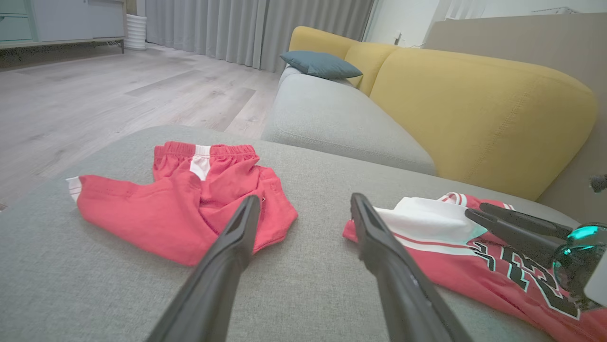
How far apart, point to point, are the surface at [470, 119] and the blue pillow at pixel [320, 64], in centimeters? ~117.3 centimeters
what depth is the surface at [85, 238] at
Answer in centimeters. Its depth is about 20.7 centimeters.
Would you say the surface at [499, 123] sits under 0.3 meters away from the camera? Nope
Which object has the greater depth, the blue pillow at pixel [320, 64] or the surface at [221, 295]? The blue pillow at pixel [320, 64], by depth.
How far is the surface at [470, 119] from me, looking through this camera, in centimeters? It's about 68.4 centimeters away.
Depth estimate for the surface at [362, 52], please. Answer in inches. 77.9 inches.
